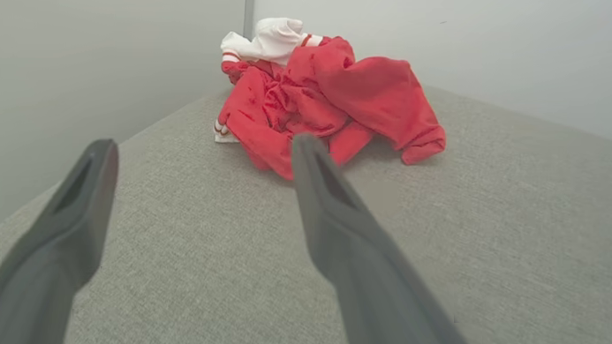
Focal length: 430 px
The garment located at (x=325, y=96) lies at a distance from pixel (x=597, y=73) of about 48.3 centimetres.
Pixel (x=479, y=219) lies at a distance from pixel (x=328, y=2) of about 54.3 centimetres.
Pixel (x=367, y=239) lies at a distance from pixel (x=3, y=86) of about 50.8 centimetres.
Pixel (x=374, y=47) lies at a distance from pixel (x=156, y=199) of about 54.8 centimetres.
